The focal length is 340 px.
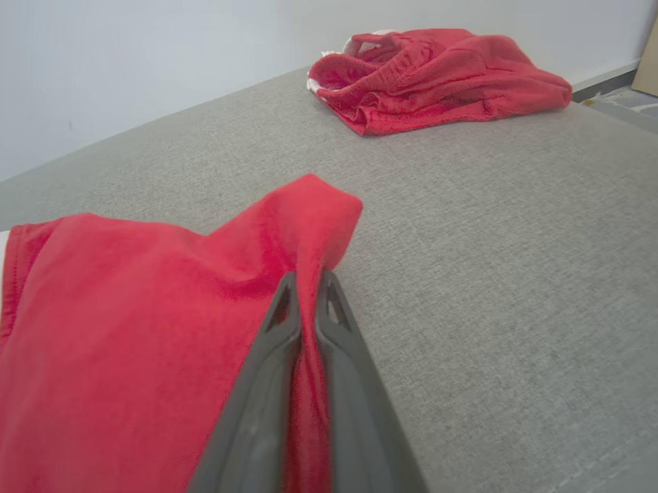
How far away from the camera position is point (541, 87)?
0.248 meters

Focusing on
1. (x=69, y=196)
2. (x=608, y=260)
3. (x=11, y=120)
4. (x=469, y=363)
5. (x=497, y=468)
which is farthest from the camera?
(x=11, y=120)

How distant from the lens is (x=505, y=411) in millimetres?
118

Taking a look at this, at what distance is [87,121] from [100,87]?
0.060 m

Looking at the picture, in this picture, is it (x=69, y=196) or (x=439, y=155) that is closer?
(x=439, y=155)

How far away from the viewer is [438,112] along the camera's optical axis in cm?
25.9

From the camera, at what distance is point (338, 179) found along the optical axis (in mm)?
221

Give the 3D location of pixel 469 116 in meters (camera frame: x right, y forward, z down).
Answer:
(0.103, 0.253, -0.095)

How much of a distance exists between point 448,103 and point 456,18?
54.7cm

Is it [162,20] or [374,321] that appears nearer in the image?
[374,321]

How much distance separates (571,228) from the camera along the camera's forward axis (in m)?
0.174

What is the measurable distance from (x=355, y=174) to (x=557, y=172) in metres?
0.121

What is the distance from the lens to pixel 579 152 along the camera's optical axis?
21.6 centimetres

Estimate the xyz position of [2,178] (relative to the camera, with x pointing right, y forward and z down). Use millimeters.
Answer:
(-539, 532, -114)

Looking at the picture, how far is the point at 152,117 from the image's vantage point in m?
0.570

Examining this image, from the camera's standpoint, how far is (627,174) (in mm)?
198

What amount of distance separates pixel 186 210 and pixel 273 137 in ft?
0.326

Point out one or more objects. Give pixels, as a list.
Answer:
- red cloth [120,309]
